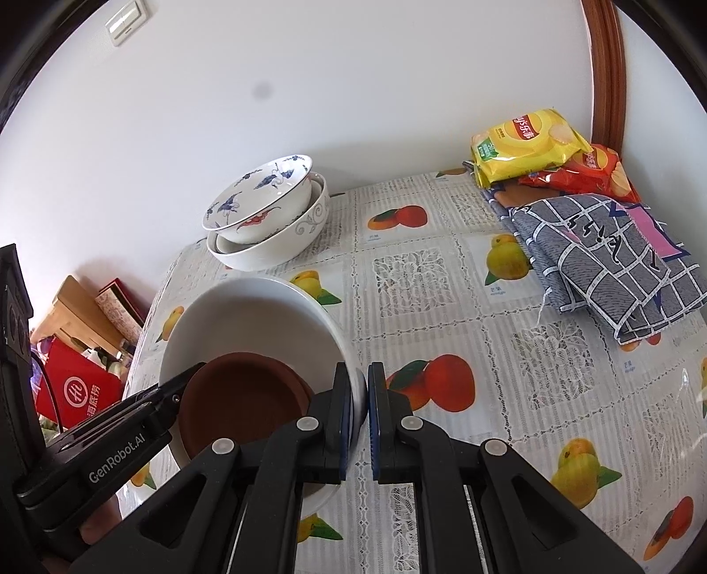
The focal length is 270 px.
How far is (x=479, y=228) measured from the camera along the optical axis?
0.32 m

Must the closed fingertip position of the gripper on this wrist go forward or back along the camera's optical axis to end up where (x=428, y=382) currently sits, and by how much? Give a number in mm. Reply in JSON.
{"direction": "forward", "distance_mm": 96}

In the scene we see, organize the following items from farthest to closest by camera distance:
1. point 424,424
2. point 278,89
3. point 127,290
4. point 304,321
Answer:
point 127,290 > point 278,89 > point 304,321 > point 424,424

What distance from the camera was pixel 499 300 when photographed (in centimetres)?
25.2

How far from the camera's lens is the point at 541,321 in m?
0.22

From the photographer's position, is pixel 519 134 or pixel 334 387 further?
pixel 519 134

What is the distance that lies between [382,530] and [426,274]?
257 millimetres

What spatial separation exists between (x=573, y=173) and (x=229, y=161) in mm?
562

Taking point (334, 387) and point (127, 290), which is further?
point (127, 290)

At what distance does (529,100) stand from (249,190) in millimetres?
533

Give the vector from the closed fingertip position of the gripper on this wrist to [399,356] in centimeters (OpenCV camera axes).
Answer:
(3.6, 1.4, 11.9)

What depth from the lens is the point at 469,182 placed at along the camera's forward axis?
0.39m

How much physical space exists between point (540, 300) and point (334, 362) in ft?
0.75

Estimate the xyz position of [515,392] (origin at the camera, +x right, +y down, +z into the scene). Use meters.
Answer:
(0.133, 0.078, 0.196)

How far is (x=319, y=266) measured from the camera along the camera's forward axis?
0.34m

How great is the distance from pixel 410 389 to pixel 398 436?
159 mm

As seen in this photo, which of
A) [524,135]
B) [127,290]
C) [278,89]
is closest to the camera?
[524,135]

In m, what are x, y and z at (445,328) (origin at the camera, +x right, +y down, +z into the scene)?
(0.083, 0.026, 0.251)

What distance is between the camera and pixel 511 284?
10.16 inches

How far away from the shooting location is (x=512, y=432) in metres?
0.18

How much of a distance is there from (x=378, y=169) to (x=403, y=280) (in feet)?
0.83

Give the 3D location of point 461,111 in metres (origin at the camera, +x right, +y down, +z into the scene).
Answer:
(0.174, -0.322, 0.355)

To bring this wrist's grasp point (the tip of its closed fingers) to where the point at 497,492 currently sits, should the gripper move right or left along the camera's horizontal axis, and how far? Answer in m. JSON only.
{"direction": "right", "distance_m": 0.032}

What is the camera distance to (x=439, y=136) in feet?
1.29

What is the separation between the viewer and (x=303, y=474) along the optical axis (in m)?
0.07

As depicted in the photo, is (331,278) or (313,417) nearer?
(313,417)

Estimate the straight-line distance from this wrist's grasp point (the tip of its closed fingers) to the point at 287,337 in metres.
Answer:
0.04
